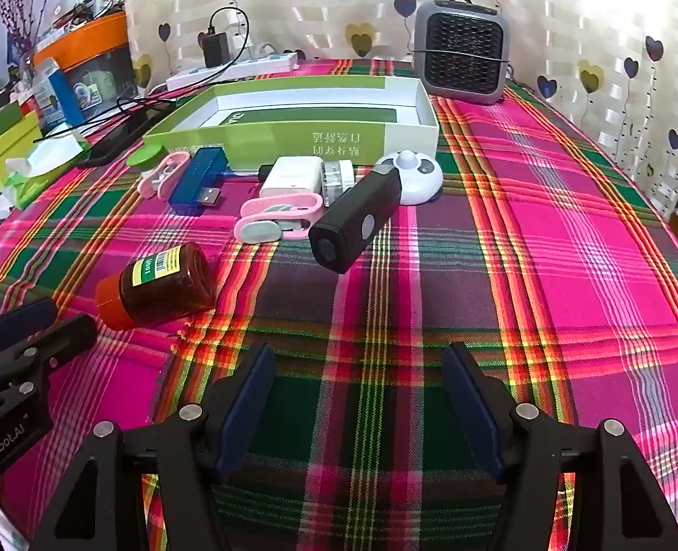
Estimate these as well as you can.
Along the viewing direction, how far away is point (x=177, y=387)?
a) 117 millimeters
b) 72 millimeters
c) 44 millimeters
a
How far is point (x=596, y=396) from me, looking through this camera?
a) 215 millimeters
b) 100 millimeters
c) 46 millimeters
b
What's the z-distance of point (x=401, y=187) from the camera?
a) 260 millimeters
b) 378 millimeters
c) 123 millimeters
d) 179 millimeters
d
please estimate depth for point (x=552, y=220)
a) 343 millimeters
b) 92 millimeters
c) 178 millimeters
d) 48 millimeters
c
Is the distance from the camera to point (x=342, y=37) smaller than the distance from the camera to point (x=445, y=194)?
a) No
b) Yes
a
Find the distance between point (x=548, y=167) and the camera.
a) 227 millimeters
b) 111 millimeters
a
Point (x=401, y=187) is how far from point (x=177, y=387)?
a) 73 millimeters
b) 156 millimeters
b
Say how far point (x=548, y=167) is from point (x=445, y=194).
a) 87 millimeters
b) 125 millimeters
b
